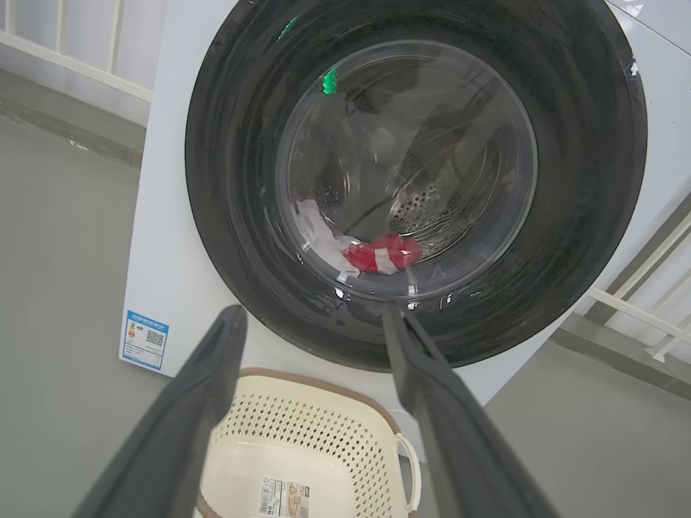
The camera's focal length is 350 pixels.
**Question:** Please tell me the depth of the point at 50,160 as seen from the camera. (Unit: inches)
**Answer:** 36.6 inches

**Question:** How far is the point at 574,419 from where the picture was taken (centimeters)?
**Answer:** 98.0 centimeters

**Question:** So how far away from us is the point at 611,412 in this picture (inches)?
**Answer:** 41.8 inches

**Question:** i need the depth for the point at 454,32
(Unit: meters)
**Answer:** 0.312 meters

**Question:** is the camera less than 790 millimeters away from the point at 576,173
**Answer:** yes

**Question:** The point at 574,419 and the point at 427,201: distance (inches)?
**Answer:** 34.6 inches

